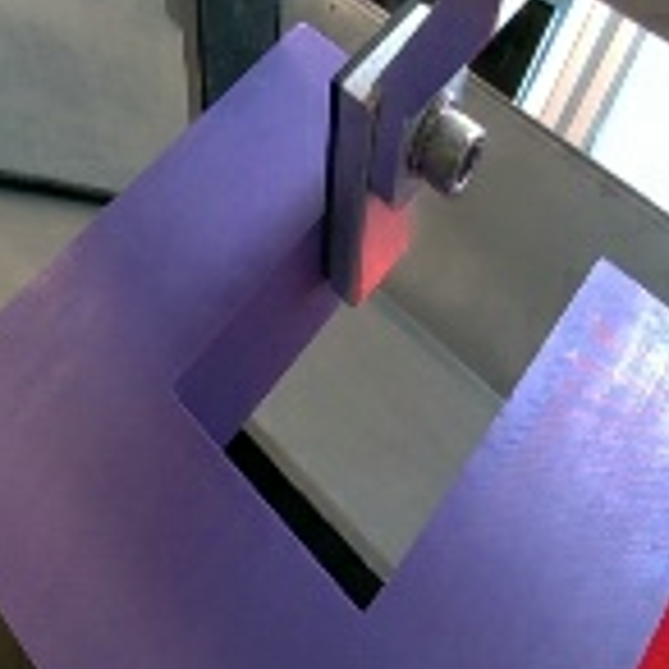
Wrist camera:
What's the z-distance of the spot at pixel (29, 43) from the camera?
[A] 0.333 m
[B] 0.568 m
A
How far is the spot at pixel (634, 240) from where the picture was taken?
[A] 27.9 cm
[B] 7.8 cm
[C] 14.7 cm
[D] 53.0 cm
D
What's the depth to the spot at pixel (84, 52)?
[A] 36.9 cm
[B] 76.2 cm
A
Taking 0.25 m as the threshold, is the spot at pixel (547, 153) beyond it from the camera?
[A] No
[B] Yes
B
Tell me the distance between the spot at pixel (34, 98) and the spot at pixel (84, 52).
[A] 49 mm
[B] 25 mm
A
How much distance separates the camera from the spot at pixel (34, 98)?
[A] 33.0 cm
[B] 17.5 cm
A
